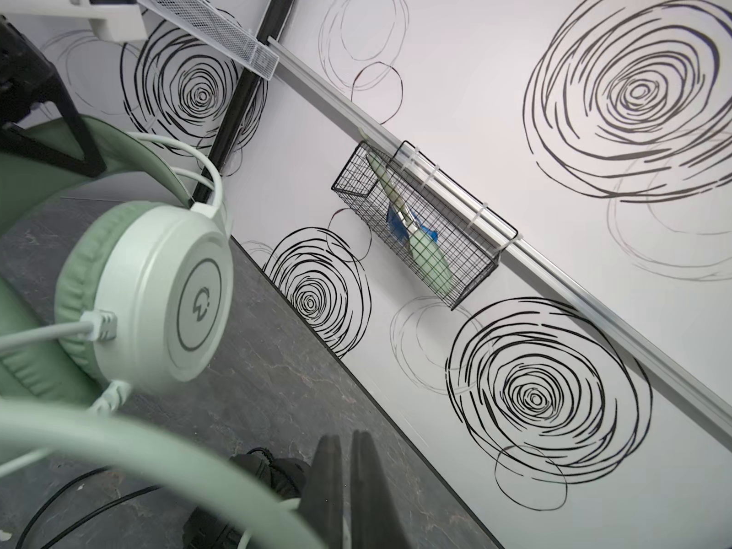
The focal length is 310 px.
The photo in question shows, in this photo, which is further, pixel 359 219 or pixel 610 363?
pixel 359 219

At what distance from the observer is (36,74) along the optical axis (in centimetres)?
17.6

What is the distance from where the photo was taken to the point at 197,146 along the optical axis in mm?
754

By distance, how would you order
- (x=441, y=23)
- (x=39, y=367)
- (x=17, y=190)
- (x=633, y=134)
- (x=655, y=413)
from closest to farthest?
(x=39, y=367), (x=17, y=190), (x=633, y=134), (x=655, y=413), (x=441, y=23)

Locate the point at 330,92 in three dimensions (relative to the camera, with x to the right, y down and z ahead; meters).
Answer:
(-0.078, -0.358, 0.638)

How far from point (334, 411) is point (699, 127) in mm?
691

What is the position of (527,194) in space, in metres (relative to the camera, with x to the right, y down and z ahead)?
(0.278, -0.130, 0.556)

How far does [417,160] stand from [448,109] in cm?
10.9

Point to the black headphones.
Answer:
(266, 470)

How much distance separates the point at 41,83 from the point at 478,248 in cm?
56.7

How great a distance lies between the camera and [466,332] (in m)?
0.63

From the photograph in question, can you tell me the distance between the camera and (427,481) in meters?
0.61

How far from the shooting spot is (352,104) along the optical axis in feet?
2.03

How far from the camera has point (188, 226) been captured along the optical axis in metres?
0.15

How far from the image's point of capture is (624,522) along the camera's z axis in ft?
1.83

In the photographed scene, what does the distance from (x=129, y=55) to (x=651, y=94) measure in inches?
33.90

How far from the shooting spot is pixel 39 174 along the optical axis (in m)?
0.21

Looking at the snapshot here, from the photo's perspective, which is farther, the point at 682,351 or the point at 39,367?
the point at 682,351
